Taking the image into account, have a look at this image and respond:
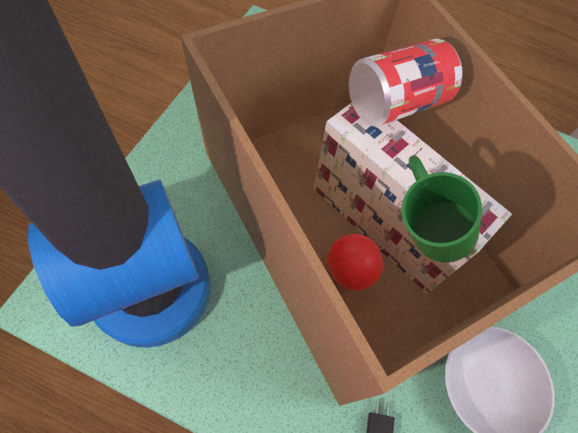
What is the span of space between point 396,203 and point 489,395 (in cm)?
27.0

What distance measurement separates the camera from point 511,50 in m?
1.791

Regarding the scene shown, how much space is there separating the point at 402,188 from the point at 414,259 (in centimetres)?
12.0

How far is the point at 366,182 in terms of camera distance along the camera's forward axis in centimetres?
51.3

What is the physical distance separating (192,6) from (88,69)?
1.633 feet

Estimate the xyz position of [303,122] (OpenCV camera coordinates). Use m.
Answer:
(0.025, -0.152, 0.691)

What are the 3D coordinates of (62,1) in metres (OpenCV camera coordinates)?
(-0.894, -0.856, 1.765)

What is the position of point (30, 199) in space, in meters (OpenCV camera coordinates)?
(-0.176, -0.011, 0.305)

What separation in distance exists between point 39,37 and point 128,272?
21.2 cm

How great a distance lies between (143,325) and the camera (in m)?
0.510

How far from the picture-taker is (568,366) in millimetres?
542

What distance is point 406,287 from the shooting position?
57.7 cm

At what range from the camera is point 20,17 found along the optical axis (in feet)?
0.738

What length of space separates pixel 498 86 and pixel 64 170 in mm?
435

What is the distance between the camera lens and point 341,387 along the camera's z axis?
17.74 inches

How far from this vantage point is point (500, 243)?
0.568 m

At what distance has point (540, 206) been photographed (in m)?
0.480

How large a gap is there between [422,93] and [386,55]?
0.056 meters
